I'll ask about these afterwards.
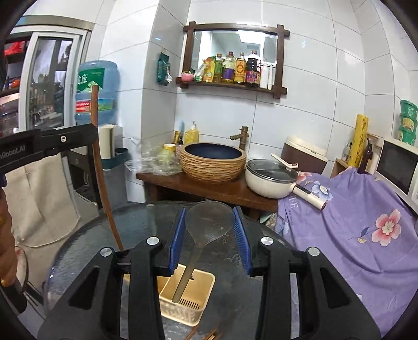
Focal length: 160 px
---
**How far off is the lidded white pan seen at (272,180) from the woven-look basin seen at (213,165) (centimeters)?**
28.6cm.

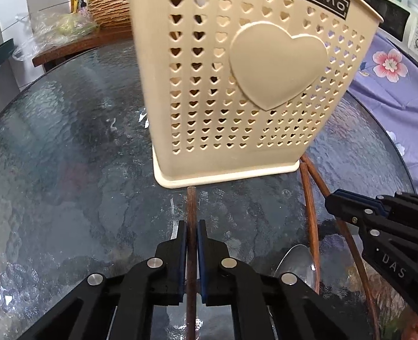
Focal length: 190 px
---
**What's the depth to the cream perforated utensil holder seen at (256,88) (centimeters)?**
8.9cm.

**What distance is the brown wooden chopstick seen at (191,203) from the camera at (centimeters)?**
13.6cm.

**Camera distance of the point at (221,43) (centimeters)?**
6.6cm.

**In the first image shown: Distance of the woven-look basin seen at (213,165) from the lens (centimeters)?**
76.8cm.

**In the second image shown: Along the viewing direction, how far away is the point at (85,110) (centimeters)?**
19.9cm.

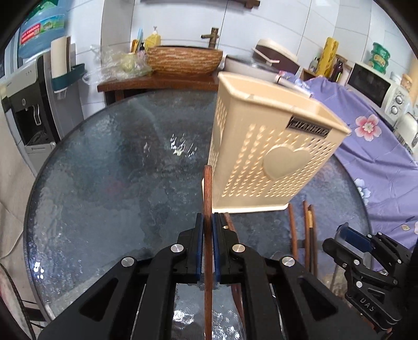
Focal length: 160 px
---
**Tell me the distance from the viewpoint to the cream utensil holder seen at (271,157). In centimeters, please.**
13.7cm.

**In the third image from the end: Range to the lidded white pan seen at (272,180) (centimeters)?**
68.5cm.

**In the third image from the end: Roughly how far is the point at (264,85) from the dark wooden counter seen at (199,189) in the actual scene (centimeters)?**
74.7cm.

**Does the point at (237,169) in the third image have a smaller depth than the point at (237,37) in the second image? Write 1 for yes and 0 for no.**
0

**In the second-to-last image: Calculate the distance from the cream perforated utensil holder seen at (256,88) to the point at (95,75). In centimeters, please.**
29.8cm.

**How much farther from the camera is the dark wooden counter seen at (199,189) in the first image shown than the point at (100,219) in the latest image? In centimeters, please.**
61.6cm.

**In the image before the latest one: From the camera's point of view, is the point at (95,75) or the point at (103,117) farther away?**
The point at (95,75).

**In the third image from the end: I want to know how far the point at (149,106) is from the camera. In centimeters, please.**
86.8cm.

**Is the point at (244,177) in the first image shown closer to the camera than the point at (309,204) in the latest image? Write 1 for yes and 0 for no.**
0

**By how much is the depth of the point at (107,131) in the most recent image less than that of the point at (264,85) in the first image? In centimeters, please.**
57.7cm.

